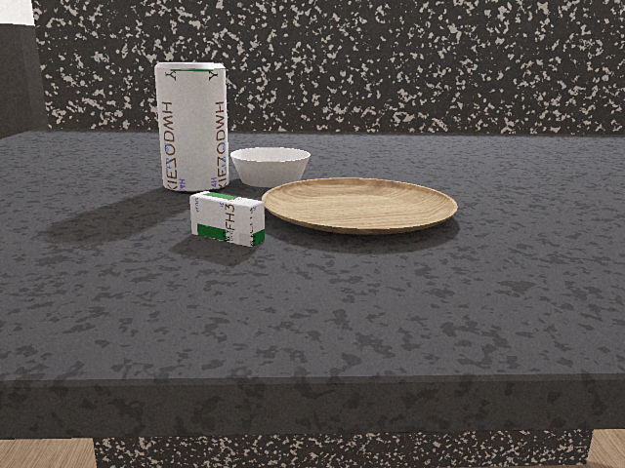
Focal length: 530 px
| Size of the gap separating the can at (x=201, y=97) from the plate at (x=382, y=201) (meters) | 0.064 m |
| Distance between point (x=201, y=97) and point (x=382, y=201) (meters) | 0.193 m |
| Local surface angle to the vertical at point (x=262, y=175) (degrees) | 21 degrees |
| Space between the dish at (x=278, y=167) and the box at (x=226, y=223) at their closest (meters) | 0.132 m |
